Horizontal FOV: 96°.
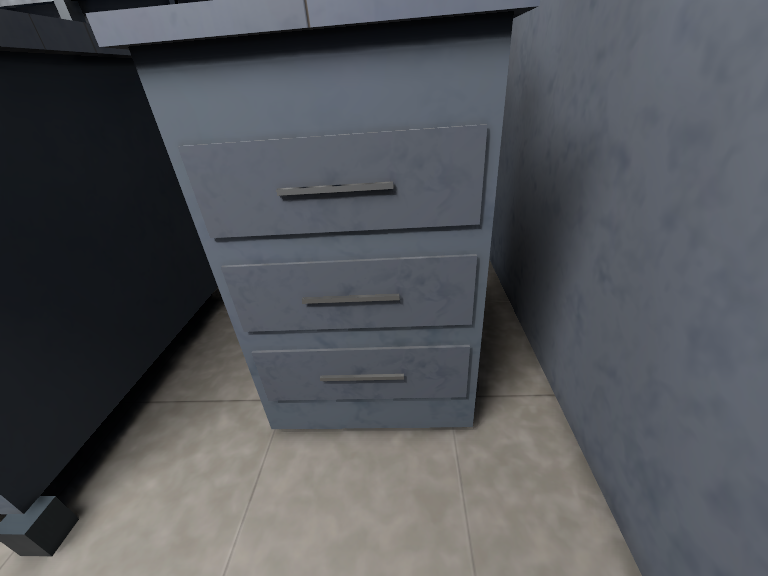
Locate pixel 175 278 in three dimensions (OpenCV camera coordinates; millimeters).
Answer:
(-599, -27, 996)

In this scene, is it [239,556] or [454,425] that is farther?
[454,425]

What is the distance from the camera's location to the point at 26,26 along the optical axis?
57.6 centimetres

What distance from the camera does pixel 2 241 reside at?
57.3cm

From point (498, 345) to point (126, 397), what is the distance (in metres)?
1.007

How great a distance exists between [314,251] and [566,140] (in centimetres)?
56.8

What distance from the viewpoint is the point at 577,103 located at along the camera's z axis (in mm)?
661

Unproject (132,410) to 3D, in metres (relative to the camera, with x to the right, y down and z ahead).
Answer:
(-0.630, 0.307, 0.870)

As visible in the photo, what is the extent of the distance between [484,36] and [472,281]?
31.4cm

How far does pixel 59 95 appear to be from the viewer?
679 millimetres

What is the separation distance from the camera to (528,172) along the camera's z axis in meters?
0.935

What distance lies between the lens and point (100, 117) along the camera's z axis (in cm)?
76.9

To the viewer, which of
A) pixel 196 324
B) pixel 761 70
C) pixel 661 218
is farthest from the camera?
pixel 196 324

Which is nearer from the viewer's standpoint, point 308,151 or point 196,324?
point 308,151

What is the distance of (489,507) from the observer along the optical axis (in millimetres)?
621

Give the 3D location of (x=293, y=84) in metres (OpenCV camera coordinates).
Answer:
(-0.109, -0.245, 0.419)

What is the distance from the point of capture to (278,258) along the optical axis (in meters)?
0.544

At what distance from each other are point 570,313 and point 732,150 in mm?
419

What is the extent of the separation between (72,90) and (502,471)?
1.150 metres

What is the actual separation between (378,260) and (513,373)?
55.5 centimetres

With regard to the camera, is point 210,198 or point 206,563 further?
point 206,563

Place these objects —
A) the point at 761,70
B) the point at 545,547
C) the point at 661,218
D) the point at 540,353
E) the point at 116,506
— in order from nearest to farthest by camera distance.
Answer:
the point at 761,70, the point at 661,218, the point at 545,547, the point at 116,506, the point at 540,353

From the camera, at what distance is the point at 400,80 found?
41.2 centimetres
